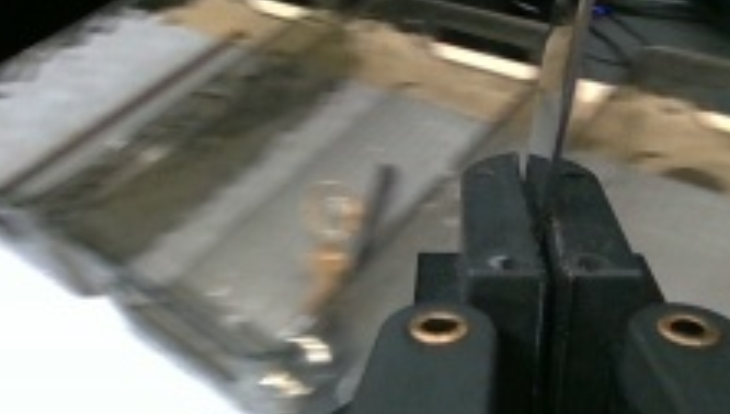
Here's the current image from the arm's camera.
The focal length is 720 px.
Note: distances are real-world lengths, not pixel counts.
Based on this photo, what's the distance between pixel x=580, y=271 and pixel x=218, y=90? Round it.
around 16 in
Give an estimate of the distance between pixel x=596, y=323 and pixel x=494, y=96. Round it.
around 16 in
Which one is closer to the lens, pixel x=218, y=90 or pixel x=596, y=323, in this image?
pixel x=596, y=323
Measured from the camera, is pixel x=494, y=96 farther than pixel x=540, y=353?
yes
